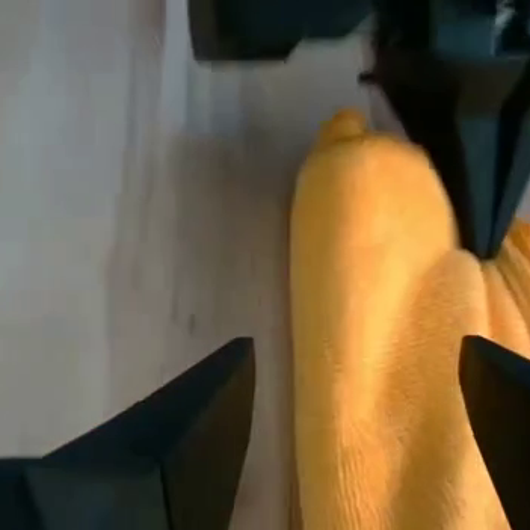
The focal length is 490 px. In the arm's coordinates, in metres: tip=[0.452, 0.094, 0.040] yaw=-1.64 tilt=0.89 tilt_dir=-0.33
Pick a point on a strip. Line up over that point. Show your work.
Strip: at (352, 355)
Going straight down, the gripper lands at: (327, 383)
Offset right in the picture: about 0.006 m
Offset up in the picture: about 0.007 m
Picture right, in the arm's axes = (cos(yaw), sin(yaw)) = (cos(-1.64), sin(-1.64)) = (-0.069, -0.998)
Picture up, in the arm's axes = (-sin(yaw), cos(yaw)) = (0.998, -0.069)
Move = offset right * picture right + offset up * picture up = 0.006 * (-0.069, -0.998) + 0.007 * (0.998, -0.069) = (0.007, -0.006) m
Goal = tip + move = (0.452, 0.094) + (0.007, -0.006) = (0.459, 0.088) m
Length of the move = sqrt(0.007^2 + (-0.006)^2) = 0.009 m
Already lined up (within 0.02 m)? 0.009 < 0.02, so yes
